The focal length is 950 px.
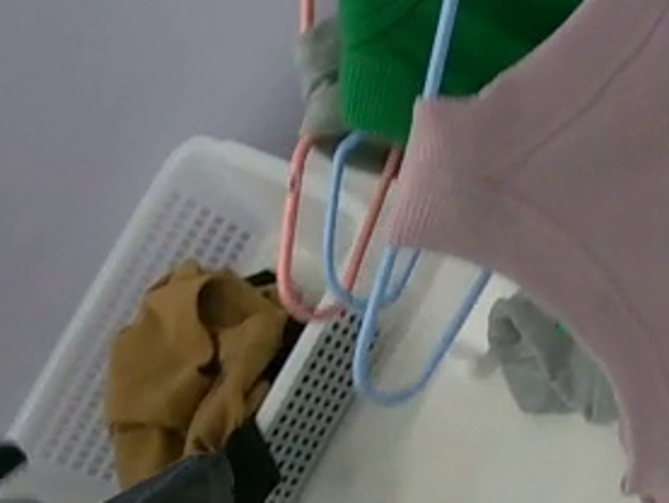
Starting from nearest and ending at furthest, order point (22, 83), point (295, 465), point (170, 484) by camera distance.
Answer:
point (170, 484) < point (295, 465) < point (22, 83)

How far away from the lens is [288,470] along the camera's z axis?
0.691 metres

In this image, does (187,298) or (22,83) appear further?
(22,83)

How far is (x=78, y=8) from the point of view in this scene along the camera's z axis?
2.623 ft

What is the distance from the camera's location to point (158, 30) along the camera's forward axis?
2.768 ft

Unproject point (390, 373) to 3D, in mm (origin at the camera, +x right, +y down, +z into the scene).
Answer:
(43, 93, 719)

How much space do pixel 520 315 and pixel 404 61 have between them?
1.075 ft

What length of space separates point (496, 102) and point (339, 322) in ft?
1.353

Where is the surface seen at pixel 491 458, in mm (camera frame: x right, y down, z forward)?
(106, 140, 626)

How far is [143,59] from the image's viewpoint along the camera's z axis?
0.843 metres

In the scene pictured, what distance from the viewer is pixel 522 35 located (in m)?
0.338

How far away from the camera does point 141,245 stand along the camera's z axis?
0.824 metres

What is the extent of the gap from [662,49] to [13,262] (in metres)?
0.633

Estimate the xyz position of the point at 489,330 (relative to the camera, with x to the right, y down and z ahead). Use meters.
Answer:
(0.105, 0.053, 0.637)

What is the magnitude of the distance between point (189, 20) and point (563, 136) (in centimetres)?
62.2

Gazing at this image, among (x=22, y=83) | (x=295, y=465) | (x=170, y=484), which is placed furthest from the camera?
(x=22, y=83)

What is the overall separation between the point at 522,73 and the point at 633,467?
187 mm

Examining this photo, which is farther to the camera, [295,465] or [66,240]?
[66,240]

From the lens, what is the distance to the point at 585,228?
304 millimetres

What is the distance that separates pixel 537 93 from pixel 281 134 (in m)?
0.679

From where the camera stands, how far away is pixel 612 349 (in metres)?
0.333

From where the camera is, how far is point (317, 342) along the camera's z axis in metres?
0.644
